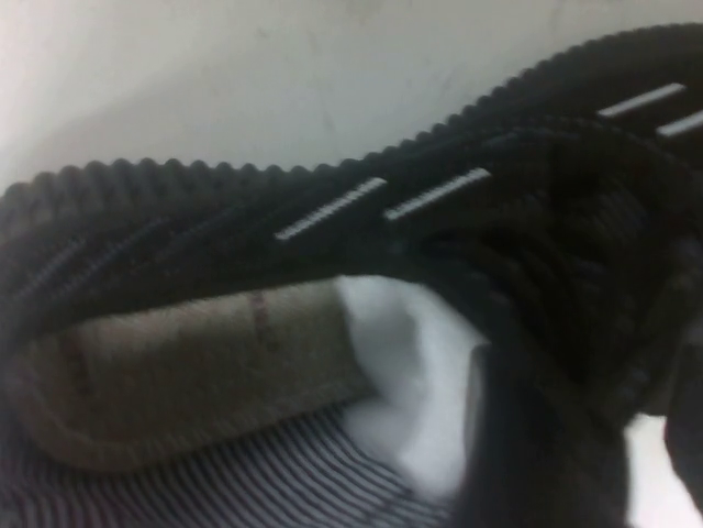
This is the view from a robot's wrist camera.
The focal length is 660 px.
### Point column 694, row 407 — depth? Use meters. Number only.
0.108

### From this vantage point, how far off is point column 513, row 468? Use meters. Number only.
0.085

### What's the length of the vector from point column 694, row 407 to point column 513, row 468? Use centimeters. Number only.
4.2

